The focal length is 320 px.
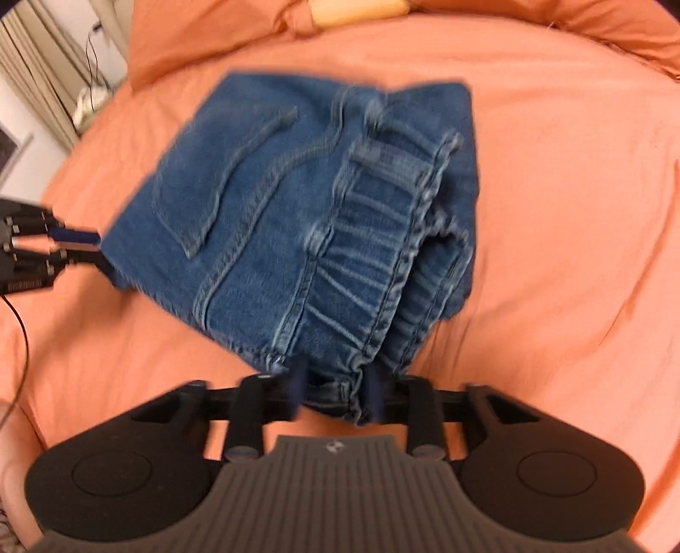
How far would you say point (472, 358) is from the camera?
0.189 m

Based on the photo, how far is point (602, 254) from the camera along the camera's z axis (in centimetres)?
18.2

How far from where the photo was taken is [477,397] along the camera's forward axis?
78mm

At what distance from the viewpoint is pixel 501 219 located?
220 mm

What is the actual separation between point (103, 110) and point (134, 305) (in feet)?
3.469

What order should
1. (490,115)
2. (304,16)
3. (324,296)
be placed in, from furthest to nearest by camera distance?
(304,16)
(490,115)
(324,296)

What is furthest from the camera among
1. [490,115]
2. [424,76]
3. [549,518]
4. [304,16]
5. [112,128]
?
[112,128]

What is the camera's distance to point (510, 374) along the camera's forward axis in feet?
0.579

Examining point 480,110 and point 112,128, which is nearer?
point 480,110

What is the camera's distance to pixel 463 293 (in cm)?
19.5

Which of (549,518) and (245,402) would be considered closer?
(549,518)

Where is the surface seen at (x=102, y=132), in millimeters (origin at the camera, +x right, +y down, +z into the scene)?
(-705, -453, 638)

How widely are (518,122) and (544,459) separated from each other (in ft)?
1.020

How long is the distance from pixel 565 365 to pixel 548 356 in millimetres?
14

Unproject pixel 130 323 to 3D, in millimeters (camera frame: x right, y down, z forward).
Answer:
(-220, 37, 271)

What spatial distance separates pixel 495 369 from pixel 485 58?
1.261 ft

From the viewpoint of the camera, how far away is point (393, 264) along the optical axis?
0.479 ft

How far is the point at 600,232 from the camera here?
0.617 feet

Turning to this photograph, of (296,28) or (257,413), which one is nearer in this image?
(257,413)

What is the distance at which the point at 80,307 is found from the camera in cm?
30.8

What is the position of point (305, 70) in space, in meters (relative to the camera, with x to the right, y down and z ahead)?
(-0.058, -0.327, 0.396)

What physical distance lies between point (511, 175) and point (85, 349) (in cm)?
47.8

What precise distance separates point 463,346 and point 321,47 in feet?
1.689
